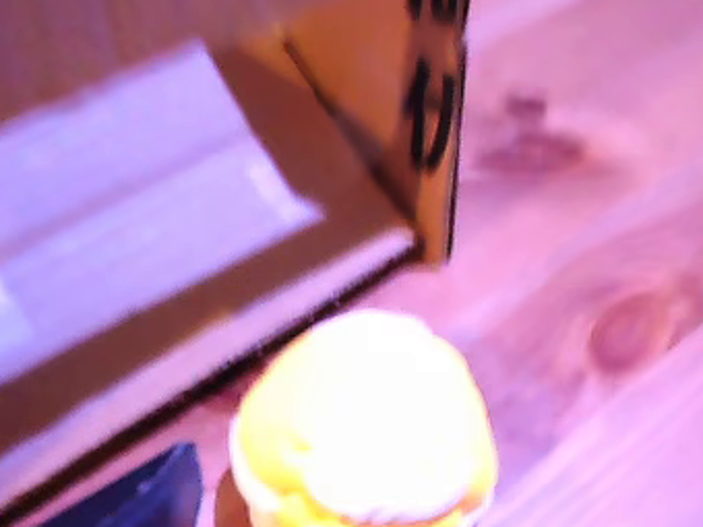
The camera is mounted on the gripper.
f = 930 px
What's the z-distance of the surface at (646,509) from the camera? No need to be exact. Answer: 8 inches
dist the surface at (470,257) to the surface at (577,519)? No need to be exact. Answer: 3 inches
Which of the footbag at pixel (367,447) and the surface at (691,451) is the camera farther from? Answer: the surface at (691,451)
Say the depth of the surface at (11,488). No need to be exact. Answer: 8 inches
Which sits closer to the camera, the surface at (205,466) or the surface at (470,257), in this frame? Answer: the surface at (205,466)
